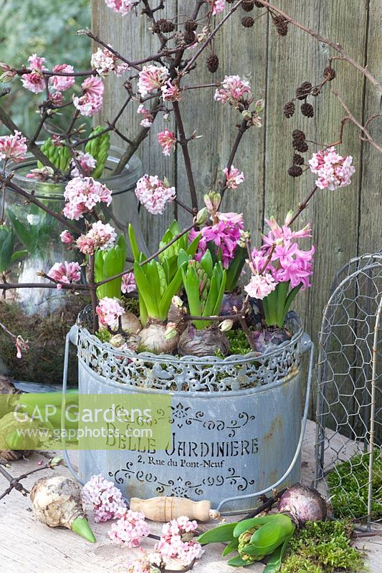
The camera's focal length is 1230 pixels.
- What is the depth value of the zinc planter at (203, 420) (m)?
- Roughly 1.36 m
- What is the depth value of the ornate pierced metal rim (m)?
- Roughly 1.34 m
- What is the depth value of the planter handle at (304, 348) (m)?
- Roughly 1.42 m
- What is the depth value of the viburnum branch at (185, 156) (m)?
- Roughly 1.48 m
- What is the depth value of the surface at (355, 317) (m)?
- Roughly 1.57 m
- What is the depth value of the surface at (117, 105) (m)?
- Roughly 1.83 m
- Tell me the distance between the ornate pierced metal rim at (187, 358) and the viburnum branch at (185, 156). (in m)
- Roughly 0.27 m
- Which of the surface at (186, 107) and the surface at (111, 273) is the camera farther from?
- The surface at (186, 107)
